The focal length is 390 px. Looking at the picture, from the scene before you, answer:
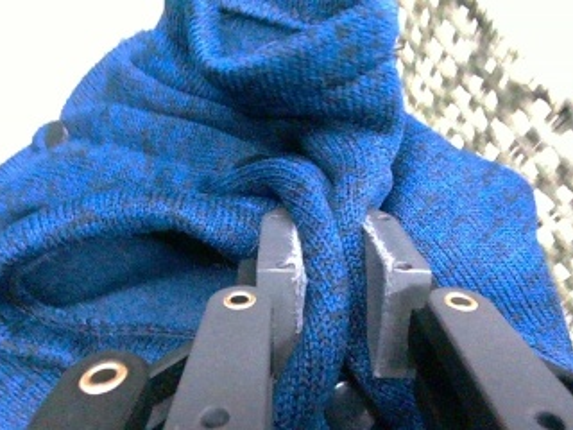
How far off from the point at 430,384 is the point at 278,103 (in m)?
0.074

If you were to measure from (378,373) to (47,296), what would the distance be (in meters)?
0.087

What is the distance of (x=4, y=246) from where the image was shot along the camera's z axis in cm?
9.8

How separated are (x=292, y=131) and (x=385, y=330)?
62 millimetres

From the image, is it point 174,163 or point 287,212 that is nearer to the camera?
point 287,212

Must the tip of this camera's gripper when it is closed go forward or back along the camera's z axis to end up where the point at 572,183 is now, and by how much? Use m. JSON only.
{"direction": "forward", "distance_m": 0.030}

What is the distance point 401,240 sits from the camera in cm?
8.6

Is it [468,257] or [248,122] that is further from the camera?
[248,122]

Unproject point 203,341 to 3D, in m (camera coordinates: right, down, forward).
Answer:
(-0.013, 0.020, 0.061)

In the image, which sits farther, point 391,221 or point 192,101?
point 192,101

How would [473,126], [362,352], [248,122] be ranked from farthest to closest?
1. [473,126]
2. [248,122]
3. [362,352]

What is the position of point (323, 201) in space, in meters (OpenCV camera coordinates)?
(0.009, -0.003, 0.096)

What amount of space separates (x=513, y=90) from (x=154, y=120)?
132mm

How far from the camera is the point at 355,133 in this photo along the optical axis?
0.104 m

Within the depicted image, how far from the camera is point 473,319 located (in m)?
0.065

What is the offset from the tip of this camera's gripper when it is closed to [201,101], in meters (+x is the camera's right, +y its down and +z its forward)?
(-0.037, -0.043, 0.007)

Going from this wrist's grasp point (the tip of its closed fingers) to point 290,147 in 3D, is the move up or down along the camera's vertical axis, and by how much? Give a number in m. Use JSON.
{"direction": "up", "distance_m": 0.028}

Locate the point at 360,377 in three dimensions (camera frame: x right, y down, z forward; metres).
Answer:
(0.016, 0.035, 0.084)

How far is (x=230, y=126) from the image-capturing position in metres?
0.120

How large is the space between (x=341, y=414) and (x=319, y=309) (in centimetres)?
2.3

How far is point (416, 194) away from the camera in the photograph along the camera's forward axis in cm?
11.3

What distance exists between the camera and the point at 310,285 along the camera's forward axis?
0.086 m

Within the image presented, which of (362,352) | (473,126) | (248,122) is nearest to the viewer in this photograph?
(362,352)

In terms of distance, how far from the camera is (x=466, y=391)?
2.13 inches

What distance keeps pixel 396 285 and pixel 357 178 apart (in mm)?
33

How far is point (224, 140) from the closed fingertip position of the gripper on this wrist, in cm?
4.4

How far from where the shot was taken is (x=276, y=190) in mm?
103
